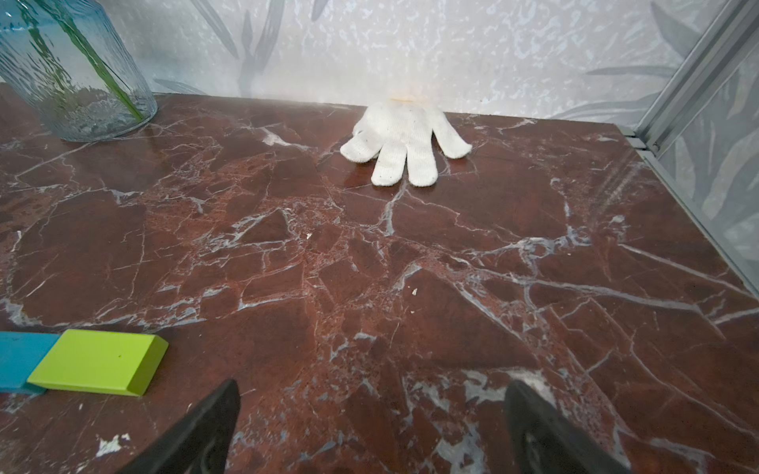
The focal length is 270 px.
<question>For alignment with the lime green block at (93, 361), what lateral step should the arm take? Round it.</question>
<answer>Approximately 17cm left.</answer>
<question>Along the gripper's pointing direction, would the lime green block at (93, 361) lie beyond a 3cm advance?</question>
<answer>Yes.</answer>
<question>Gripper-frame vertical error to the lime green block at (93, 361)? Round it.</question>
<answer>Go 4cm down.</answer>
